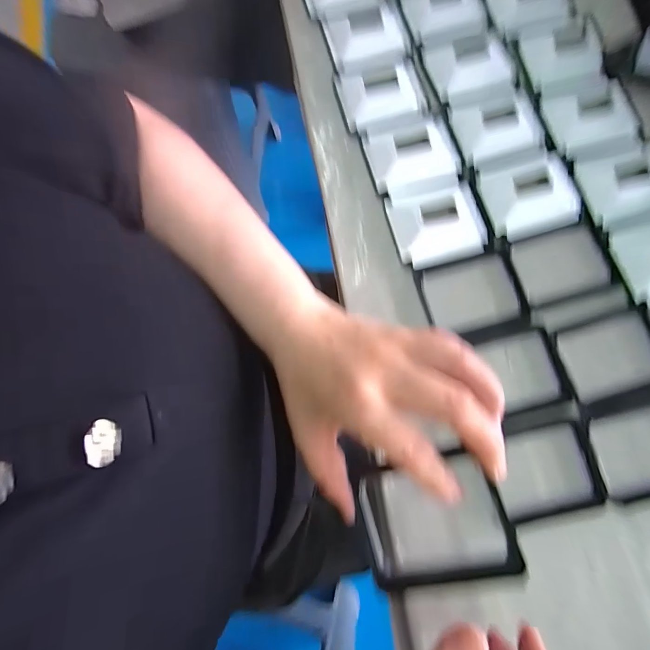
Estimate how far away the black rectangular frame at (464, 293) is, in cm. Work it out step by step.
Opposite edges: (426, 307), (513, 283)
True size ≈ 7.4 cm
Apparent size = sqrt((513 - 426)^2 + (307 - 283)^2) = 90 px
Focal length ≈ 360 px
Depth = focal length * true size / apparent size = 360 * 7.4 / 90 = 29.6 cm
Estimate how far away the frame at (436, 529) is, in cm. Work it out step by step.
Opposite edges: (371, 557), (515, 529)
True size ≈ 8.1 cm
Apparent size = sqrt((515 - 371)^2 + (557 - 529)^2) = 147 px
Depth = focal length * true size / apparent size = 360 * 8.1 / 147 = 19.8 cm
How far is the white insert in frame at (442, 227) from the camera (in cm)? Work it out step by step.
Opposite edges: (393, 237), (481, 215)
True size ≈ 7.5 cm
Apparent size = sqrt((481 - 393)^2 + (237 - 215)^2) = 91 px
Depth = focal length * true size / apparent size = 360 * 7.5 / 91 = 29.7 cm
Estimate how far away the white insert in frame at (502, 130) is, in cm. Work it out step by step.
Opposite edges: (457, 144), (537, 117)
True size ≈ 7.5 cm
Apparent size = sqrt((537 - 457)^2 + (144 - 117)^2) = 84 px
Depth = focal length * true size / apparent size = 360 * 7.5 / 84 = 32.1 cm
